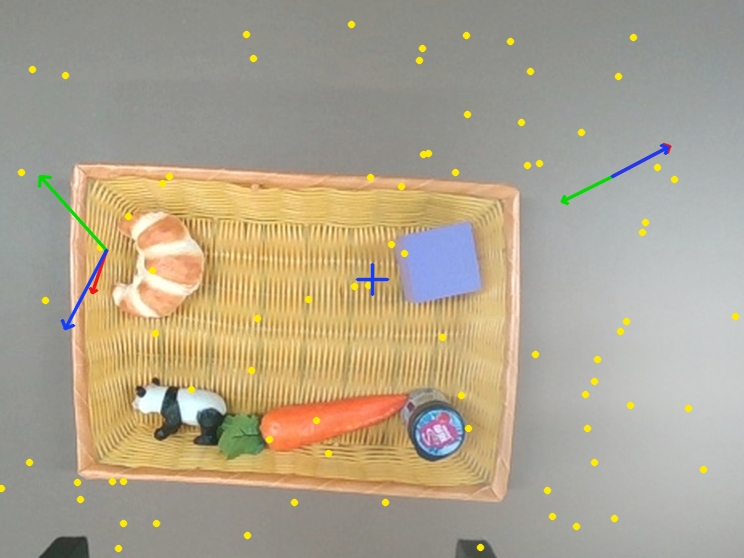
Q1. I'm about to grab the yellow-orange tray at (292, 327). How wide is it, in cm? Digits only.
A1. 28.0

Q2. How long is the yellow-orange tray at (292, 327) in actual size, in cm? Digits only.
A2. 40.0

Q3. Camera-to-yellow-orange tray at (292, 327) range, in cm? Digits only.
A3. 61.6

